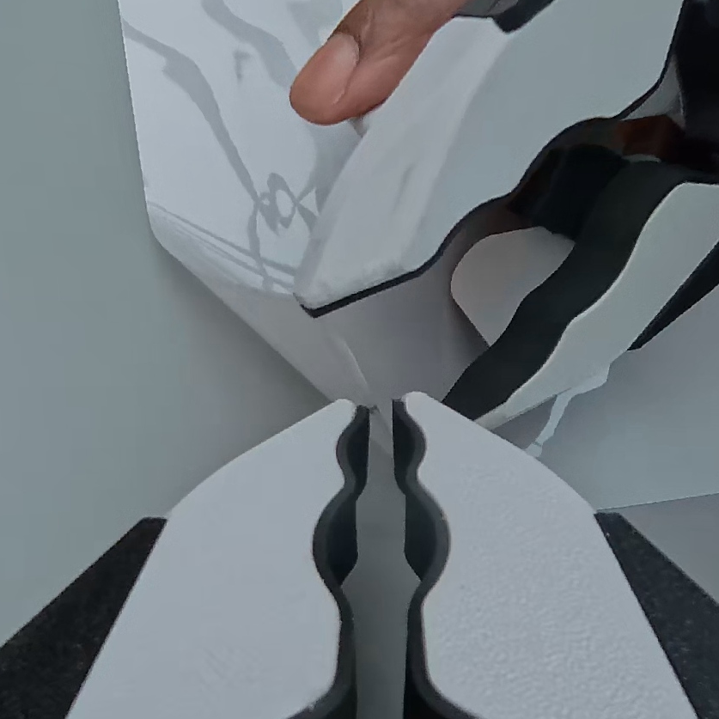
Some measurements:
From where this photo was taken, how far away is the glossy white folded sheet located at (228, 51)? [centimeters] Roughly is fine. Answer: roughly 23 cm
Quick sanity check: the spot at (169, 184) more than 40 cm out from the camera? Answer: nope
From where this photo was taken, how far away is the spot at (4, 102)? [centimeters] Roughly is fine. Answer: roughly 20 cm
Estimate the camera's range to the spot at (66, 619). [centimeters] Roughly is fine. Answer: roughly 8 cm
